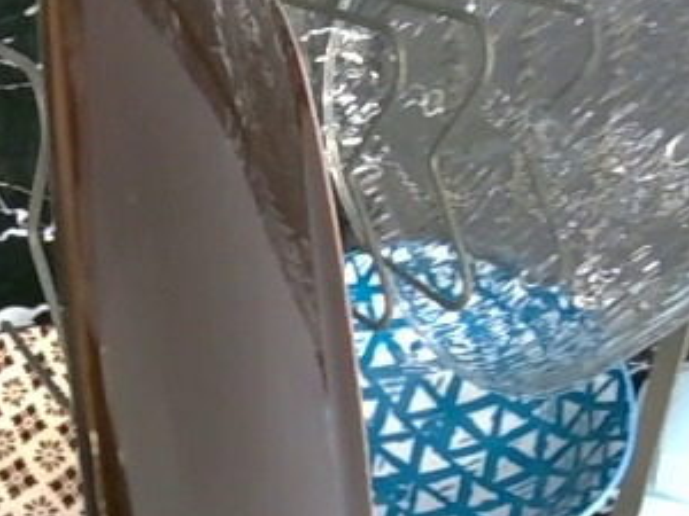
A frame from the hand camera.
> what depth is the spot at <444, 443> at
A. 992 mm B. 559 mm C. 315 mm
C
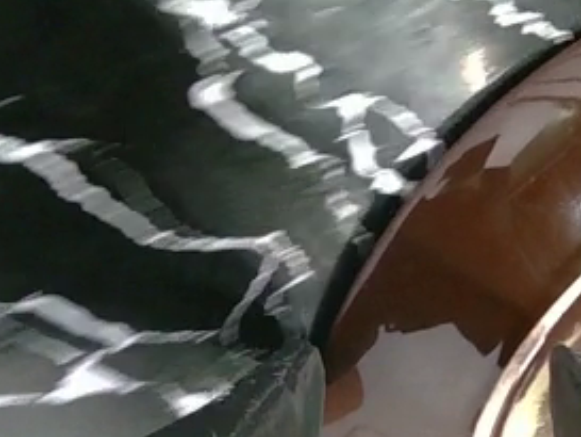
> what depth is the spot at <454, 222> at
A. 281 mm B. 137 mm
B
